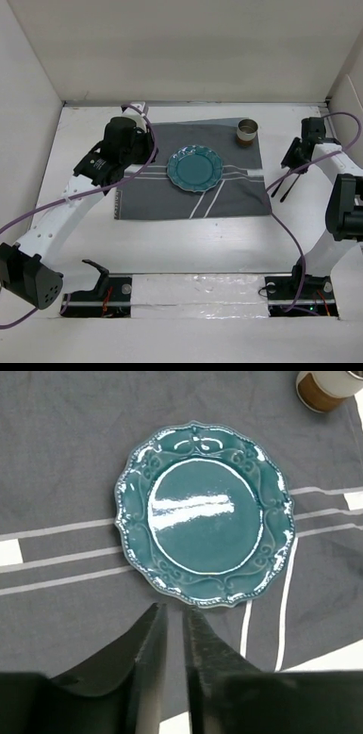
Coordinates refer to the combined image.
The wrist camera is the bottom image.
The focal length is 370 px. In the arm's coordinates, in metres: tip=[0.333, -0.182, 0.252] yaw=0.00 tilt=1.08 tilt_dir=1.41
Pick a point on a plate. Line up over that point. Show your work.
Plate: at (206, 513)
Going straight down, the gripper lands at: (116, 625)
Error right in the picture ≈ 0.094 m
Error up in the picture ≈ 0.122 m
Picture right, in the arm's axes = (cos(yaw), sin(yaw)) = (cos(0.00), sin(0.00)) = (1.000, 0.000)
Picture up, in the arm's axes = (-sin(yaw), cos(yaw)) = (0.000, 1.000)
Move = error right × picture right + error up × picture up = 0.094 × (1.000, 0.000) + 0.122 × (0.000, 1.000) = (0.094, 0.122) m
Target = tip + move = (0.333, -0.182) + (0.094, 0.122) = (0.427, -0.060) m
Length of the move = √(0.094² + 0.122²) = 0.154 m
Lined up already (within 0.02 m)? 0.154 ≥ 0.02, so no
